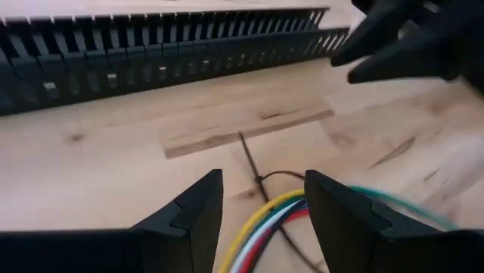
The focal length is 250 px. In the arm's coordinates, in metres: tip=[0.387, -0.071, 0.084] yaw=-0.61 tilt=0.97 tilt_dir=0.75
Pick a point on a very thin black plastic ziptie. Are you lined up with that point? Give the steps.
Very thin black plastic ziptie: pixel (253, 164)
Spot straight below the gripper: (222, 229)
Error right in the picture ≈ 0.026 m
Error up in the picture ≈ 0.059 m
Picture right, in the arm's axes = (cos(yaw), sin(yaw)) = (cos(-0.61), sin(-0.61)) = (0.820, -0.573)
Picture up, in the arm's axes = (-sin(yaw), cos(yaw)) = (0.573, 0.820)
Move = error right * picture right + error up * picture up = 0.026 * (0.820, -0.573) + 0.059 * (0.573, 0.820) = (0.055, 0.033) m
Target = tip + move = (0.387, -0.071) + (0.055, 0.033) = (0.442, -0.038) m
Distance to move = sqrt(0.055^2 + 0.033^2) = 0.064 m
Lined up (within 0.02 m)? 0.064 >= 0.02, so no
